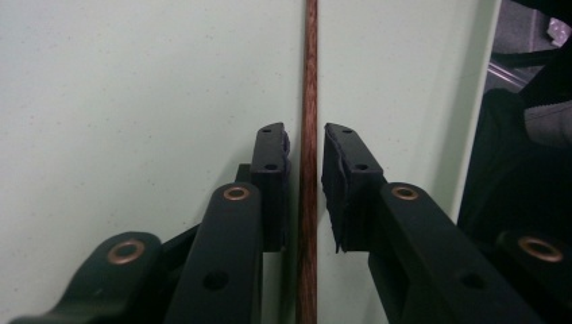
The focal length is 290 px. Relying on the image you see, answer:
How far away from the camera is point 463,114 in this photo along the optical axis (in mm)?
132

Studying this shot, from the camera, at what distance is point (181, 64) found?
0.120m

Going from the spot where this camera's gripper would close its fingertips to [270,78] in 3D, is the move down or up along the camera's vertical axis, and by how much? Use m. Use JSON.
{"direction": "up", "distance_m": 0.031}

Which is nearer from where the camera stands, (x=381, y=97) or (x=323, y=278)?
(x=323, y=278)

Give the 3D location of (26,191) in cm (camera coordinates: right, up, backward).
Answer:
(-8.4, -0.9, -9.4)

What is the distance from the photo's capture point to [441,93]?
0.140 metres

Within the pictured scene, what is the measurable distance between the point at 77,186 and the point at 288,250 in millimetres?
73

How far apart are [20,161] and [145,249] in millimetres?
73

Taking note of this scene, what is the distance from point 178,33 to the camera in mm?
124

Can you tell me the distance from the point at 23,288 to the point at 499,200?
270 millimetres

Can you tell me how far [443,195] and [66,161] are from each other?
0.140 m

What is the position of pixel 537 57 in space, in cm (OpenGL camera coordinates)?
(92.1, 38.4, -106.4)

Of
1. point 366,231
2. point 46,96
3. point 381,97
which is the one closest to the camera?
point 366,231

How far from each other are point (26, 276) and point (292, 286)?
0.079 m

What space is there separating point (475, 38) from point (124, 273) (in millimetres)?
185

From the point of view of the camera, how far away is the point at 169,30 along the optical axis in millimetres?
124

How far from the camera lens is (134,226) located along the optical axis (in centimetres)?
9.6

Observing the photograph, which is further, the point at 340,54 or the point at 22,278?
the point at 340,54

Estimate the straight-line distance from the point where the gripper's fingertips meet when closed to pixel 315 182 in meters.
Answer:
0.015

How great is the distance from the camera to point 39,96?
0.105 meters

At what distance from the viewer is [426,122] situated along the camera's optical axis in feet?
0.436

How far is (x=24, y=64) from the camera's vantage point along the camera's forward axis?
10.8 centimetres

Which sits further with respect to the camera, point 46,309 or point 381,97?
point 381,97

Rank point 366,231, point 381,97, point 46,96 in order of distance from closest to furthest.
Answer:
point 366,231 < point 46,96 < point 381,97

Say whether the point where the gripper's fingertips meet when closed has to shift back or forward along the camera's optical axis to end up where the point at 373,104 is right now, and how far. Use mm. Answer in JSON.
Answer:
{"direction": "forward", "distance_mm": 23}

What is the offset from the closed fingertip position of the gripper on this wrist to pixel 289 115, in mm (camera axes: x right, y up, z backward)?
(-3, 15, -13)

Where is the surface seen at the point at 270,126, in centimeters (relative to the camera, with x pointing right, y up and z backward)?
(-0.6, 1.3, -10.7)
